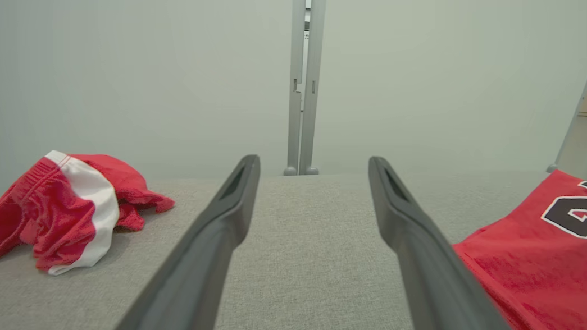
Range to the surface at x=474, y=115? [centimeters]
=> 84.3 centimeters
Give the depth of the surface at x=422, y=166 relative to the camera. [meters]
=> 0.897 meters
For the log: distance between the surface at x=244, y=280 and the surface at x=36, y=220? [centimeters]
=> 20.8 centimeters
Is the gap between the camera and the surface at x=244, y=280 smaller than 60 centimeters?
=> Yes
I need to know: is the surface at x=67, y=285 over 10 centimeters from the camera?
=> Yes
